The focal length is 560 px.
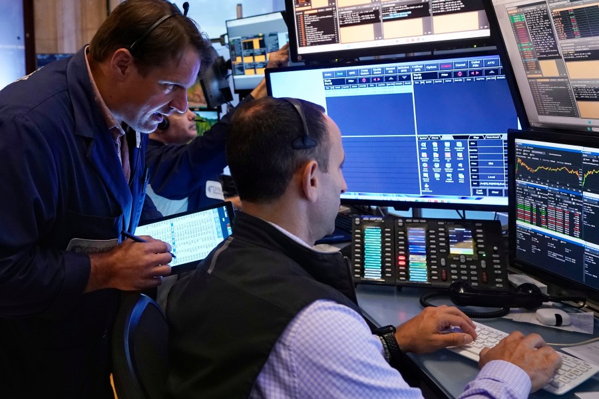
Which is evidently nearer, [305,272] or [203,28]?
[305,272]

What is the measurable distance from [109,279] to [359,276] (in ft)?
2.31

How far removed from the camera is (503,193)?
5.44 feet

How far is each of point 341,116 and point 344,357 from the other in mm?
1161

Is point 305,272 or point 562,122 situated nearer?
point 305,272

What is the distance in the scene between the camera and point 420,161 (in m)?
1.76

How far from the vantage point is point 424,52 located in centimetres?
183

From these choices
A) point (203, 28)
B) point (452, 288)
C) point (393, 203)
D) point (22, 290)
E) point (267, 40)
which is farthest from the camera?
point (203, 28)

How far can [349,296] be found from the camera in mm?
1136

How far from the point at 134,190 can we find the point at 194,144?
602 millimetres

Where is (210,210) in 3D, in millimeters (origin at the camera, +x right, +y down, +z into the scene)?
(-291, 36, 1824)

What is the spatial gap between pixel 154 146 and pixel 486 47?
1.48 meters

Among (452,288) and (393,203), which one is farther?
(393,203)

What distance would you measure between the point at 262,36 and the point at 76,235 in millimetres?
2047

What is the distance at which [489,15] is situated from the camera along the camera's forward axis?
144cm

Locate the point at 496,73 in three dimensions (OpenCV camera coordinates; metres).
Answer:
(0.57, -0.36, 1.60)

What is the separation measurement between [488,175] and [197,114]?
8.01 ft

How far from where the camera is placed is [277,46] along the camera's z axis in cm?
312

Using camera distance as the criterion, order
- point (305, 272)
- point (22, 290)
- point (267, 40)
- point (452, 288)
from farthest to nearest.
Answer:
point (267, 40) > point (452, 288) > point (22, 290) > point (305, 272)

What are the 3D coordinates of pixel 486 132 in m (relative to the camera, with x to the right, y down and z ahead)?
(0.55, -0.20, 1.64)

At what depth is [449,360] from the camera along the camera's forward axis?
1229 millimetres

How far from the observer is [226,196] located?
337 cm

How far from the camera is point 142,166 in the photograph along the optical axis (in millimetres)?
1726
